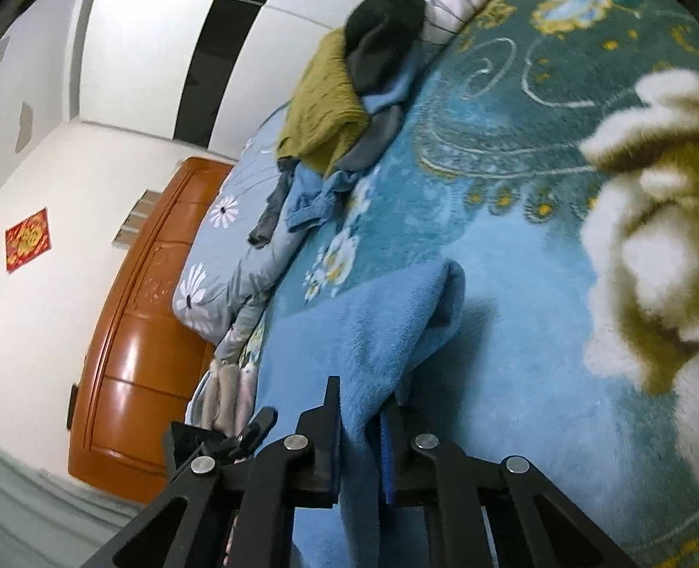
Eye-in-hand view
Q: what is distance of point (382, 412) to the camera
(in inches)
A: ~3.8 inches
Q: what is distance of point (519, 301) to the camera
(in inches)
A: ~4.5 inches
Q: what is distance of point (217, 117) to the camera
(in inches)
A: ~59.9 inches
